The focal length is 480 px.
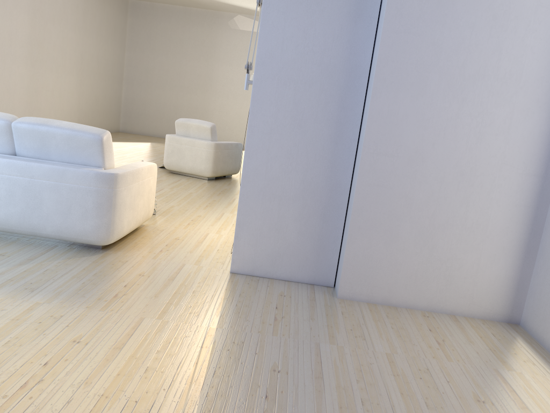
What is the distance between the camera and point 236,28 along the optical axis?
12907 mm

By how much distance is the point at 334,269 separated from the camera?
3.22 meters

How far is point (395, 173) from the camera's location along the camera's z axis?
2.89 metres

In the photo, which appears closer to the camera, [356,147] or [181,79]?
[356,147]

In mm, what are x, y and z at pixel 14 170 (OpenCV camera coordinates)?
(-1745, -243, 3194)

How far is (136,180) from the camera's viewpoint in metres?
3.56

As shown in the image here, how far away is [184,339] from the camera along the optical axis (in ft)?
7.43

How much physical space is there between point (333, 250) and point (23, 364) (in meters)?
1.94

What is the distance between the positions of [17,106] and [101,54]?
12.2 ft

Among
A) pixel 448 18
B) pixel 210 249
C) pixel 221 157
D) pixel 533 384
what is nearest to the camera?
pixel 533 384

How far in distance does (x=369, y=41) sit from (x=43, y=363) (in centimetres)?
247

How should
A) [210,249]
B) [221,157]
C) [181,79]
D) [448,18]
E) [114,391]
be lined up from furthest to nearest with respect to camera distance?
[181,79] → [221,157] → [210,249] → [448,18] → [114,391]

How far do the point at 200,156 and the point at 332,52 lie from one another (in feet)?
14.0

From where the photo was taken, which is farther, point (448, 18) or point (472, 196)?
point (472, 196)

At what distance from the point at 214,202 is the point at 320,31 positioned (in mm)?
2971

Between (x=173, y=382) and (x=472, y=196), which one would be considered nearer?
(x=173, y=382)

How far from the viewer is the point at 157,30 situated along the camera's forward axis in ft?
42.7

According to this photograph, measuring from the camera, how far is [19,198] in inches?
127

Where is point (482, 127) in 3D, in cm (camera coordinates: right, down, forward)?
(123, -47, 282)

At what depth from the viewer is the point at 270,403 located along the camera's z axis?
1.86 meters

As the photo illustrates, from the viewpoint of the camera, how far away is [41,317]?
90.1 inches

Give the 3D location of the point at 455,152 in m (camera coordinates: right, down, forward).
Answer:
(1.08, -0.32, 2.85)

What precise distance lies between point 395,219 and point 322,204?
485 mm
